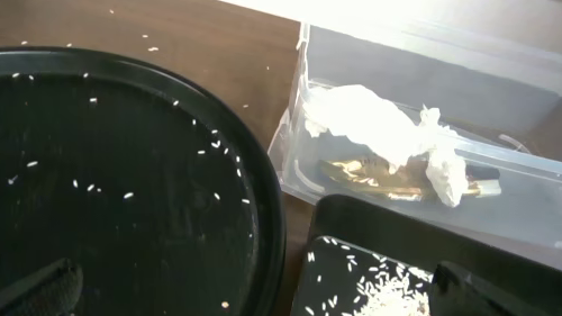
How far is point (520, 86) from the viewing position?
1.374 feet

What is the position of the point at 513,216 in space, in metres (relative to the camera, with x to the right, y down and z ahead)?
(0.217, 0.055, 0.360)

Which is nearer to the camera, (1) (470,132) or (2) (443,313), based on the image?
(2) (443,313)

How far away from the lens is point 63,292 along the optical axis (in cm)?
8.4

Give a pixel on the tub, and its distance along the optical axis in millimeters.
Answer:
(527, 90), 421 millimeters

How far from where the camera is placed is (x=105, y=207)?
0.259m

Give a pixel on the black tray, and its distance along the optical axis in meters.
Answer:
(370, 219), 0.279 meters

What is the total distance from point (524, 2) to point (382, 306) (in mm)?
523

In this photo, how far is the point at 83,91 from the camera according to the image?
1.104 feet

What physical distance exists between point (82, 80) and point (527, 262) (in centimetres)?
40.9

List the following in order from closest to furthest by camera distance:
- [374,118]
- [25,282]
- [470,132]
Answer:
[25,282] < [374,118] < [470,132]

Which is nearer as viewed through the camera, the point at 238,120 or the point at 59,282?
the point at 59,282

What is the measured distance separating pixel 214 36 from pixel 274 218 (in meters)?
0.314

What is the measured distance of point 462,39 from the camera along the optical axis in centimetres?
39.0

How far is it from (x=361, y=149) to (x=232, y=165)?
0.376 feet

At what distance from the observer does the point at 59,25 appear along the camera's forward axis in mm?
417

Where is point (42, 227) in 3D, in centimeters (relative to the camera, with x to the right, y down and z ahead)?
(-16.1, 4.7, 23.5)

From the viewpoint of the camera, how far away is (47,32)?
1.318 feet

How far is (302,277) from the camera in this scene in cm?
25.8
